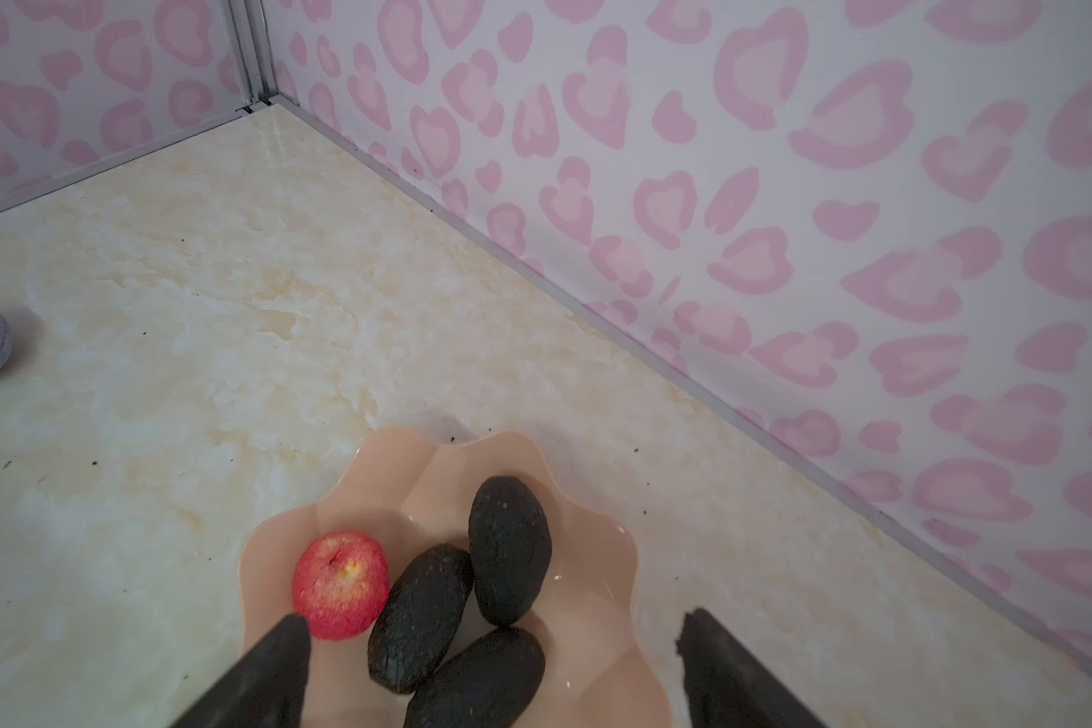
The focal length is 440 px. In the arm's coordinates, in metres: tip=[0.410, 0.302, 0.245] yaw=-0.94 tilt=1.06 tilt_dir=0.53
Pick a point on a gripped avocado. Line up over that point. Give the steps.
Gripped avocado: at (416, 625)
Spot straight below the gripper: (432, 672)
Error right in the image ≈ -0.011 m
Error up in the image ≈ 0.022 m
Image right, in the arm's axes = (cos(yaw), sin(yaw)) = (cos(-0.94), sin(-0.94)) = (0.590, -0.808)
Image up, in the arm's axes = (-sin(yaw), cos(yaw)) = (0.808, 0.590)
Move = error right × image right + error up × image up = -0.011 × (0.590, -0.808) + 0.022 × (0.808, 0.590) = (0.011, 0.022) m
Goal = tip + move = (0.410, 0.302) + (0.011, 0.022) = (0.421, 0.324) m
Length of the move = √(0.011² + 0.022²) = 0.025 m
Already lined up (within 0.02 m)? 0.025 ≥ 0.02, so no
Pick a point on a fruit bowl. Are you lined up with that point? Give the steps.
Fruit bowl: at (593, 725)
Spot straight below the gripper: (432, 672)
Error right in the image ≈ 0.099 m
Error up in the image ≈ -0.025 m
Image right, in the arm's axes = (cos(yaw), sin(yaw)) = (cos(-0.94), sin(-0.94)) = (0.590, -0.808)
Image up, in the arm's axes = (-sin(yaw), cos(yaw)) = (0.808, 0.590)
Move = error right × image right + error up × image up = 0.099 × (0.590, -0.808) + (-0.025) × (0.808, 0.590) = (0.038, -0.095) m
Goal = tip + move = (0.410, 0.302) + (0.038, -0.095) = (0.448, 0.207) m
Length of the move = √(0.038² + (-0.095)²) = 0.102 m
Lined up (within 0.02 m)? 0.102 ≥ 0.02, so no
